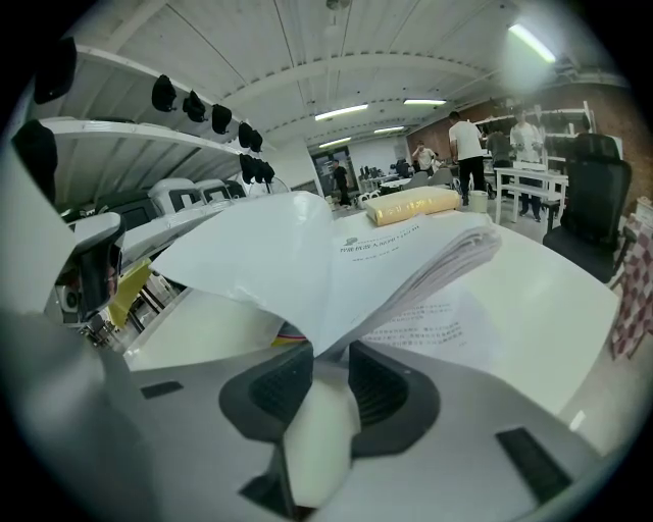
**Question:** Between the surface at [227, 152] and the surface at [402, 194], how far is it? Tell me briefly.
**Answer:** Straight line: 1.245 m.

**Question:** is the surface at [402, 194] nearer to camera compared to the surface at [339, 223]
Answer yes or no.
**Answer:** Yes

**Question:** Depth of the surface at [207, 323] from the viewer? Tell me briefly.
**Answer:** I'd say 0.222 m.

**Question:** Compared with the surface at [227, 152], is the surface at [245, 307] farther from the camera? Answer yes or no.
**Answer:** No

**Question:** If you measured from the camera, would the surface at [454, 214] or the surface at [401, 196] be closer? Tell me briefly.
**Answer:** the surface at [454, 214]

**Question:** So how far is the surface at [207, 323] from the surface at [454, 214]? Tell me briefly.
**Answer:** Looks like 0.525 m.

